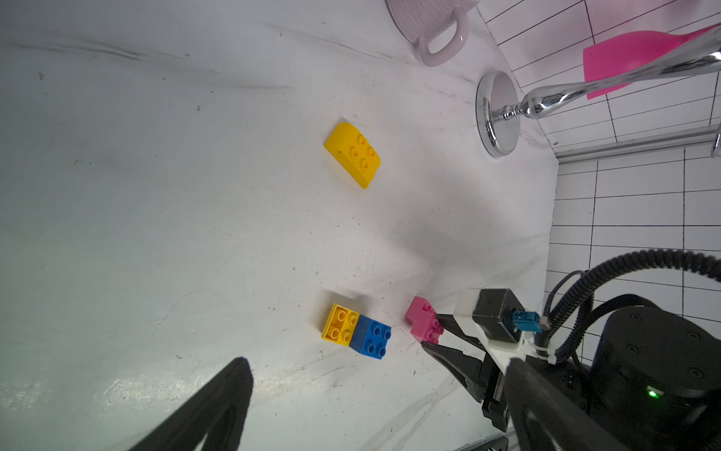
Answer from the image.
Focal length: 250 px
From this vantage point, how far off is the yellow lego brick at pixel (x=346, y=144)?
A. 5 inches
B. 10 inches
Answer: B
